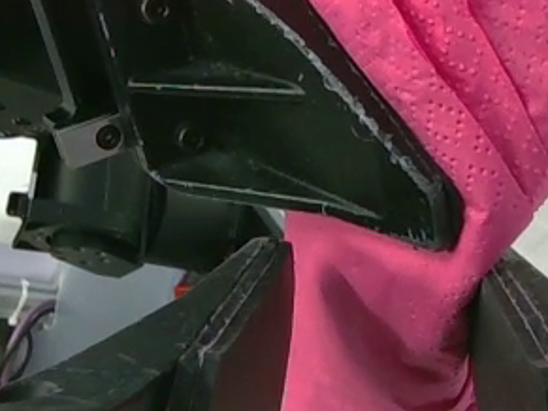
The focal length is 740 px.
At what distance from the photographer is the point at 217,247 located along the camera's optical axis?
1.662 feet

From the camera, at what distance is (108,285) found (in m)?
0.710

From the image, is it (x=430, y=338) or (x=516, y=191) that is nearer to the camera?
(x=516, y=191)

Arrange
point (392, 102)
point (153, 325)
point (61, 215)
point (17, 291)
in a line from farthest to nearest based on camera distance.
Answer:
1. point (17, 291)
2. point (61, 215)
3. point (392, 102)
4. point (153, 325)

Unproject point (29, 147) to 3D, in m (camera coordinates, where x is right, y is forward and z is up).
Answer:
(-0.133, 0.428, 0.032)

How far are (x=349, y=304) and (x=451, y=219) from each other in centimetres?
3.6

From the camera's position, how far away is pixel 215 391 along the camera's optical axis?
88mm

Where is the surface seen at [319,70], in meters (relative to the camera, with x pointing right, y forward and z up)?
(0.008, 0.125, 0.023)

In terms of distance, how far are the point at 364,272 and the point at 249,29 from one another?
0.166 ft

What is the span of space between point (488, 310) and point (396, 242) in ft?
0.081

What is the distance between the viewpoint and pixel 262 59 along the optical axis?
0.140 m

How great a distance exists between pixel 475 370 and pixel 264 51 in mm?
70

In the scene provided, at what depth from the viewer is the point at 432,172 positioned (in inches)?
4.62

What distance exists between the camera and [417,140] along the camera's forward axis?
120 millimetres

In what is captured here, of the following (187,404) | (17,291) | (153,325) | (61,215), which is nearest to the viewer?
(187,404)

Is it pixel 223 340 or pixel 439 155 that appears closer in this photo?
pixel 223 340

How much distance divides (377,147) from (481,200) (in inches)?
0.76

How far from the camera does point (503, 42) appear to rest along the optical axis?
4.12 inches

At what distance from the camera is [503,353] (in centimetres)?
10.4

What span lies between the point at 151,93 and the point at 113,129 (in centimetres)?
1.9

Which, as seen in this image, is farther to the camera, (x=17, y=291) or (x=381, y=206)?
(x=17, y=291)

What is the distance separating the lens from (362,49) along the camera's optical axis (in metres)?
0.120

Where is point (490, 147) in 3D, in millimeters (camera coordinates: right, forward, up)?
(34, 111, 9)
